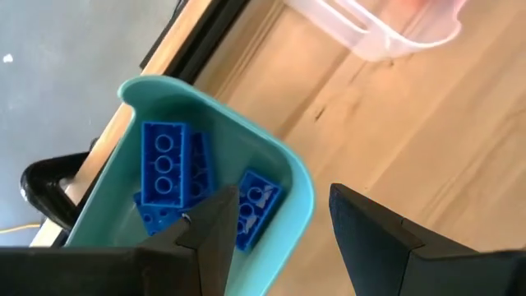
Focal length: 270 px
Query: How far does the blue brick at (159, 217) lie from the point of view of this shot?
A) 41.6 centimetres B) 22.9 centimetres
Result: B) 22.9 centimetres
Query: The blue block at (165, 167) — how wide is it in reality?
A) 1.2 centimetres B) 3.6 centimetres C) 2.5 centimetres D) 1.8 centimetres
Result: B) 3.6 centimetres
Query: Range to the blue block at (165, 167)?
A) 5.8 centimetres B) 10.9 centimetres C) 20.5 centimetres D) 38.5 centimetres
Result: C) 20.5 centimetres
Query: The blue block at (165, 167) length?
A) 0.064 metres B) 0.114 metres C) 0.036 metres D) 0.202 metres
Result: A) 0.064 metres
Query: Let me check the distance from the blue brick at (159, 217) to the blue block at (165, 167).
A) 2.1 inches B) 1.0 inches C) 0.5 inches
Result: A) 2.1 inches
